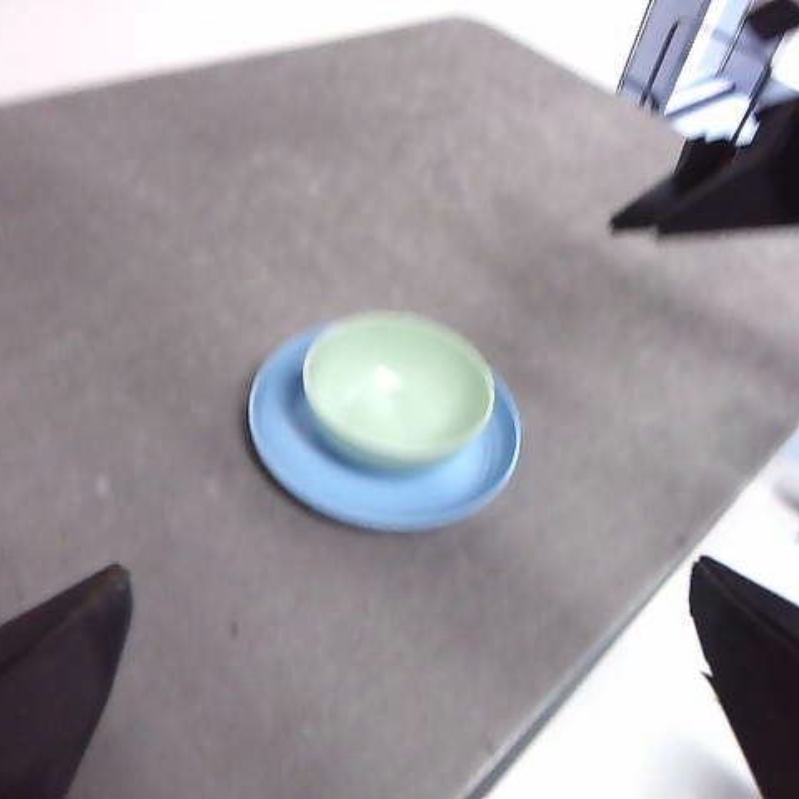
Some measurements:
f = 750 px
**In the left-right direction, how far is the blue plate @ (431, 498) from the fingers in centimetres?**
right 1.2 cm

**how far till the fingertips are even with the blue plate @ (431, 498)
Give it in centimetres.**
about 36.4 cm

